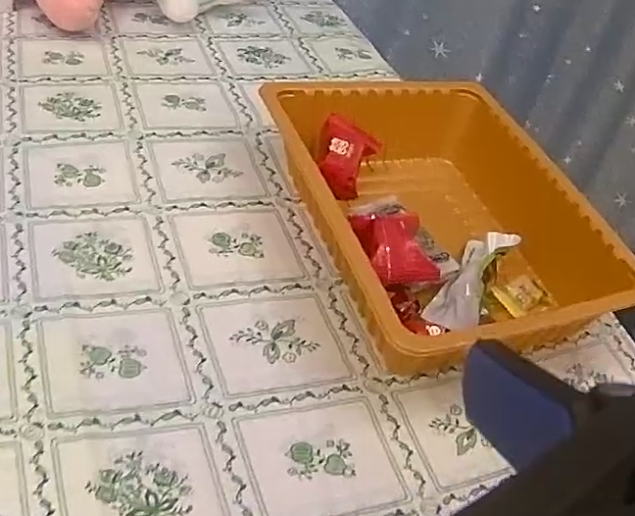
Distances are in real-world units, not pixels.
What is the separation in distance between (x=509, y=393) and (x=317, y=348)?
0.343 m

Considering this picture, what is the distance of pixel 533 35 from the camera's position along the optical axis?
1.151m

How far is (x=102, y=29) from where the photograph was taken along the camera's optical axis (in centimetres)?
69.2

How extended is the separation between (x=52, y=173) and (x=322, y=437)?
282mm

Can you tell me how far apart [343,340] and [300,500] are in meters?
0.122

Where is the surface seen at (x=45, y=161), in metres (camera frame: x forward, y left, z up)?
(0.528, 0.207, 0.072)

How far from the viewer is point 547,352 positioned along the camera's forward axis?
500 mm

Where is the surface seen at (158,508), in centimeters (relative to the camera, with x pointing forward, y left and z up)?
(35.6, 7.8, -13.0)

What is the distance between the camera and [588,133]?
51.39 inches

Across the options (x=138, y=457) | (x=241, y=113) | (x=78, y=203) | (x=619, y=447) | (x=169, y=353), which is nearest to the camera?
(x=619, y=447)

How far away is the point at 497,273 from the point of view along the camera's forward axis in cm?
52.3

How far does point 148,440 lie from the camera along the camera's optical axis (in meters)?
0.383

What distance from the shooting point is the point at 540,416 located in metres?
0.111

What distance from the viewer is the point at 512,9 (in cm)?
108.4

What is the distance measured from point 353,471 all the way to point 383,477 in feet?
0.058

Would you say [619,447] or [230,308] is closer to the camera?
[619,447]

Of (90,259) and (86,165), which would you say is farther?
(86,165)

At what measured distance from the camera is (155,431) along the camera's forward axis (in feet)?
1.278

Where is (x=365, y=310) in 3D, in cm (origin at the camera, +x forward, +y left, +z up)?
(48.0, -3.1, -3.4)

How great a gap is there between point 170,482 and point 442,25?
913 millimetres

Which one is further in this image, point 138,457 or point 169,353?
point 169,353

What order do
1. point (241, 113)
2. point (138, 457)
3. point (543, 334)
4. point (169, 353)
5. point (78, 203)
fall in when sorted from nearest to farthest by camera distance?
point (138, 457), point (169, 353), point (543, 334), point (78, 203), point (241, 113)

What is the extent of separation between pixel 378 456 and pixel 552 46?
0.974m
